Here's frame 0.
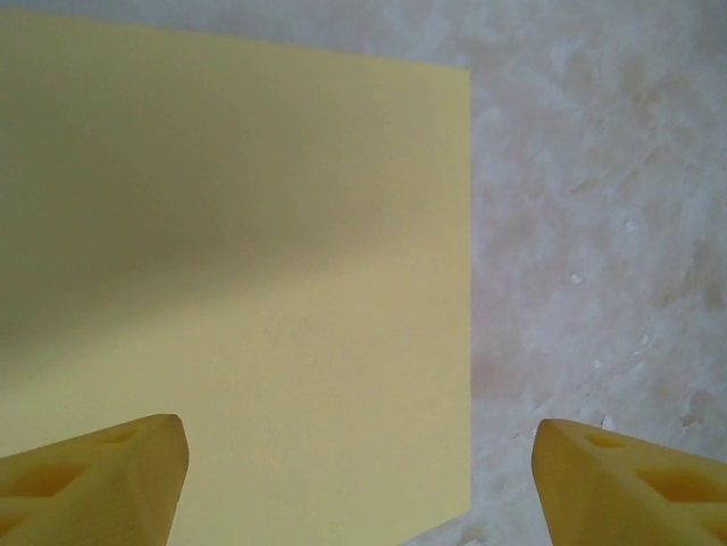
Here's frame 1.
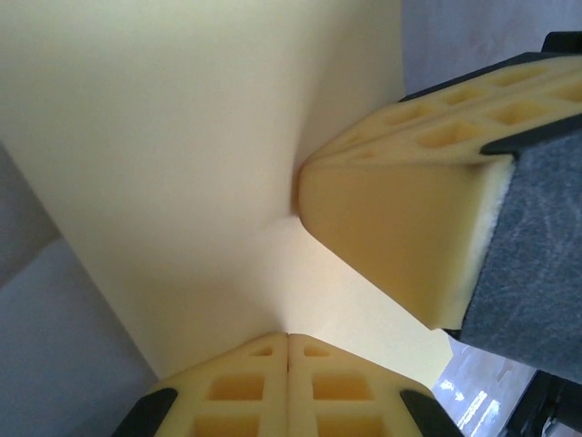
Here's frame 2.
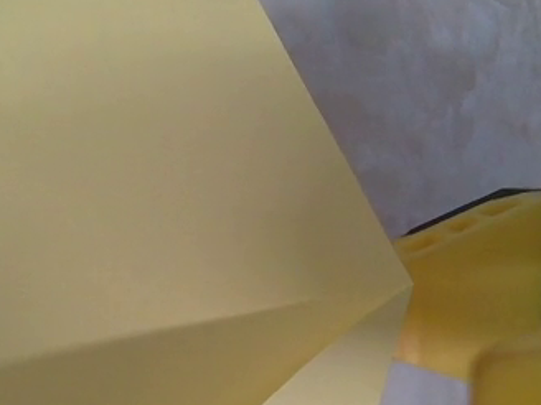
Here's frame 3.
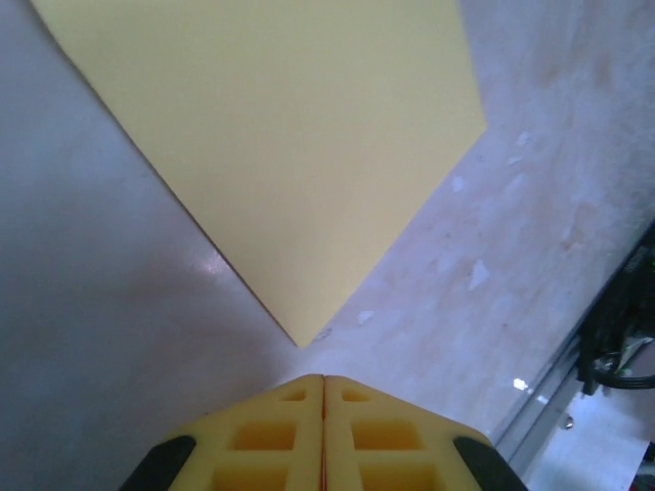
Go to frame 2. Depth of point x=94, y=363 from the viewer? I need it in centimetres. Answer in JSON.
{"answer_cm": 13.0}
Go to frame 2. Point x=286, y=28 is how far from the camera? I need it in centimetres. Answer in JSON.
{"answer_cm": 21.9}
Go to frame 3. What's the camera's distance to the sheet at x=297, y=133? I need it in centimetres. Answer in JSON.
{"answer_cm": 8.9}
